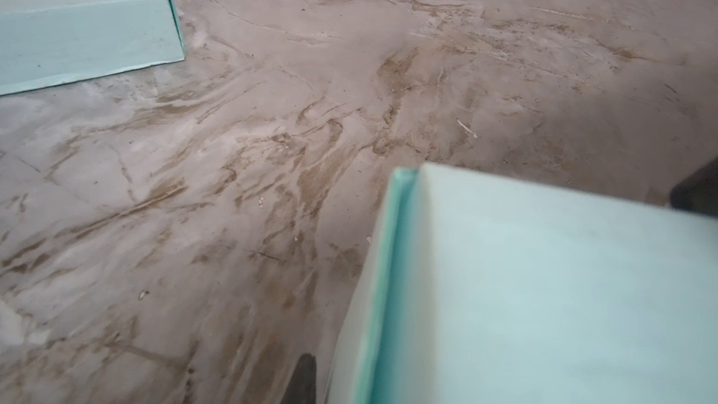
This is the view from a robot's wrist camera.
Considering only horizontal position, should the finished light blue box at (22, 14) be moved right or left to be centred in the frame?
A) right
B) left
A) right
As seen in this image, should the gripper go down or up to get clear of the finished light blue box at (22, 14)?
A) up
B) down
B) down
